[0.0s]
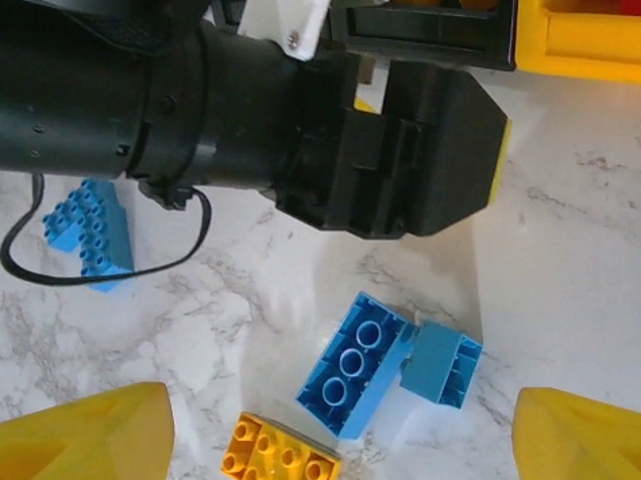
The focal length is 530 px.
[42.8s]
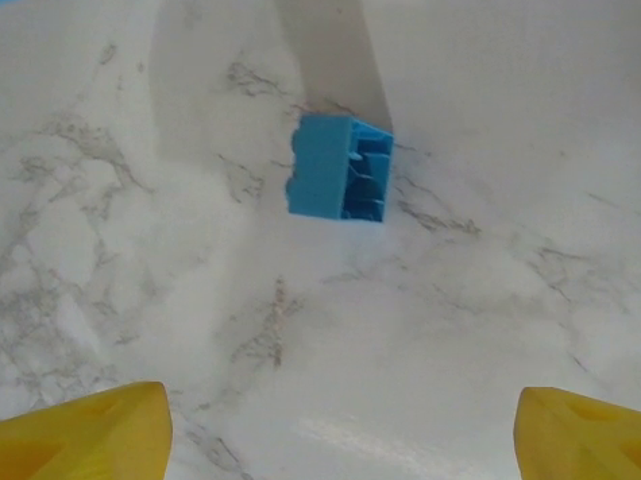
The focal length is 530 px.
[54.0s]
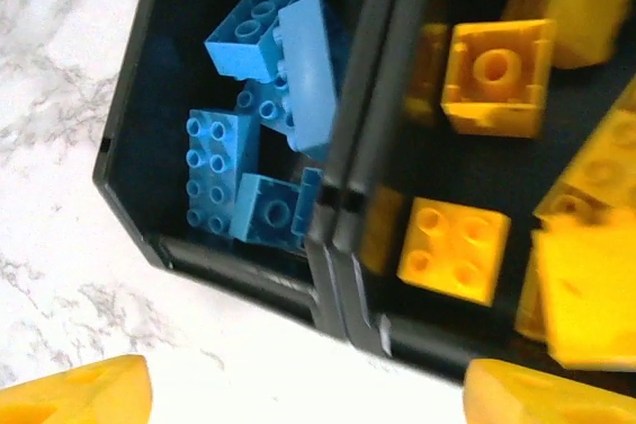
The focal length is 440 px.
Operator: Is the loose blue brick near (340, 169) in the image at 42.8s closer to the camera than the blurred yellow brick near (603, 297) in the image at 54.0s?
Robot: No.
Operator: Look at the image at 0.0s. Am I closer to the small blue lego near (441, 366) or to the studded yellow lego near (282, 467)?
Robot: The small blue lego.
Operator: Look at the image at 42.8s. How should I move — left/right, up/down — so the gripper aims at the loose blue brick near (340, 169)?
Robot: 0.1 cm to the left; 1.6 cm up.
